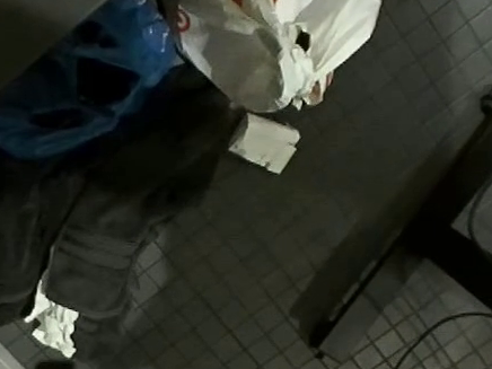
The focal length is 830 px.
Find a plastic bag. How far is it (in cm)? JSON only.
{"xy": [81, 89], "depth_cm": 127.2}
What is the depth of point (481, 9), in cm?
152.1
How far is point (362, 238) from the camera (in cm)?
165.6
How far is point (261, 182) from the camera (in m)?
1.598
